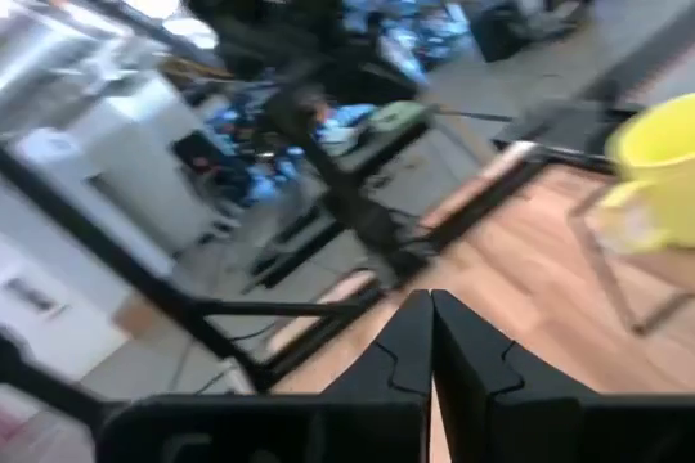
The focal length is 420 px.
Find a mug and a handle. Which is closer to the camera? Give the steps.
Mug: pixel (691, 199), depth ≈ 28.3 cm
Handle: pixel (632, 233), depth ≈ 33.0 cm
Compare the depths: 28.3 < 33.0
Answer: mug
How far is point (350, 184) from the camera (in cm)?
74.1
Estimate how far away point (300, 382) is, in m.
0.772
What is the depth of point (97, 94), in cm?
464.3
